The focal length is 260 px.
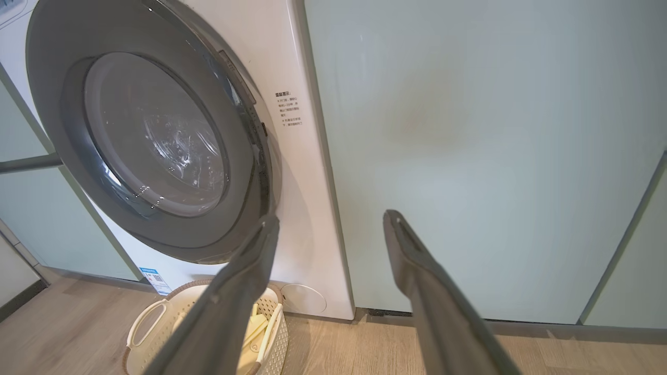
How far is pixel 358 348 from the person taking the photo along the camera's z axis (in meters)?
0.546

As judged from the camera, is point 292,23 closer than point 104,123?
Yes

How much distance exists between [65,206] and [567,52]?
1.010 meters

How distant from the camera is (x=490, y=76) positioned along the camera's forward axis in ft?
0.912

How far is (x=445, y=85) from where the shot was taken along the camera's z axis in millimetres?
292

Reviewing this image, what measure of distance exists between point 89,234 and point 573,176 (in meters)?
1.034

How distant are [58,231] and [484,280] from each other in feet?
3.589

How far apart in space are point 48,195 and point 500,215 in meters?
0.997

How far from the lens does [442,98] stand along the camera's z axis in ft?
0.983

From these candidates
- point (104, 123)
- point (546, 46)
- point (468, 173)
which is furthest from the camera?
point (104, 123)

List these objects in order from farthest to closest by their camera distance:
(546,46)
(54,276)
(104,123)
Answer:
(54,276) > (104,123) > (546,46)

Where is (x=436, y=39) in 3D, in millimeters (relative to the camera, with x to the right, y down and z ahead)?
(115, -159, 271)

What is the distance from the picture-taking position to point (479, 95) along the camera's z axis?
29.0 cm

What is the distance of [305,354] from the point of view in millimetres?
552

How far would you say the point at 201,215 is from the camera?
50.3 centimetres

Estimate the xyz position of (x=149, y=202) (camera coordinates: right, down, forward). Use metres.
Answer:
(-0.381, 0.036, 0.527)

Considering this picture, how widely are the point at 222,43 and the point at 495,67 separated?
12.77 inches

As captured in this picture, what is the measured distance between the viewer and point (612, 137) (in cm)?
28.3

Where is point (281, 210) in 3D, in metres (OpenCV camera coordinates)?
(-0.086, 0.042, 0.445)

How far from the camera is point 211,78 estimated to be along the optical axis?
1.062 ft

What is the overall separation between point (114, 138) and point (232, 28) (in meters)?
0.364

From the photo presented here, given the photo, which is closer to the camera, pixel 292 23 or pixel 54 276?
pixel 292 23

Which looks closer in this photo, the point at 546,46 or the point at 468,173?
the point at 546,46
